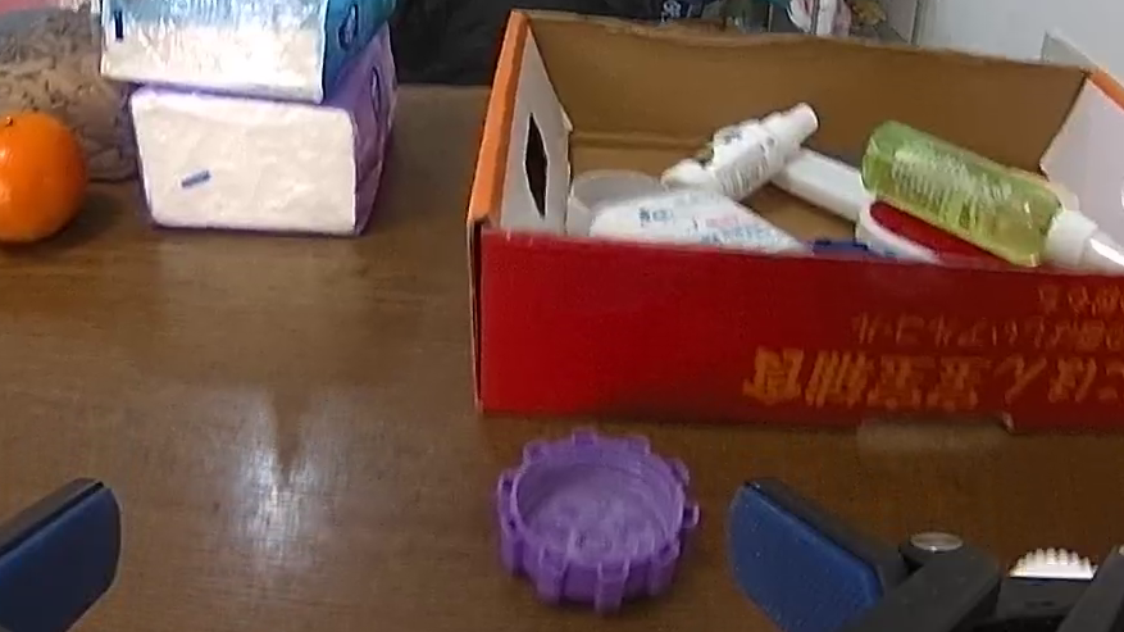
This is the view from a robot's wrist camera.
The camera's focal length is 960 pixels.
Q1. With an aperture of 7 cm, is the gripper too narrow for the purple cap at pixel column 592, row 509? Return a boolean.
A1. False

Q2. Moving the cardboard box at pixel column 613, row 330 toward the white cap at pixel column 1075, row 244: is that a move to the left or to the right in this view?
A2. right

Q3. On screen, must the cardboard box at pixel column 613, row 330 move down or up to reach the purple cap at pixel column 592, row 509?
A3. down

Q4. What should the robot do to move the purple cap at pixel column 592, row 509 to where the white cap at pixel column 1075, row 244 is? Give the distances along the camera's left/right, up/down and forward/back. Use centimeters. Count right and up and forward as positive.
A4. [19.0, 7.1, 4.4]

